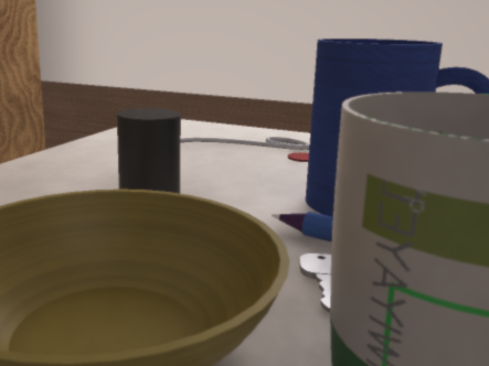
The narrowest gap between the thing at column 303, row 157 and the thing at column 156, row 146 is 13.1 centimetres.
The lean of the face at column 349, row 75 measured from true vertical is 0°.
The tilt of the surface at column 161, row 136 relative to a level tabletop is 90°.
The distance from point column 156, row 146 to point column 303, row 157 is 17.4 centimetres.
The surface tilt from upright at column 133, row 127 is 0°.
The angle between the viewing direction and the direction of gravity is 72°.
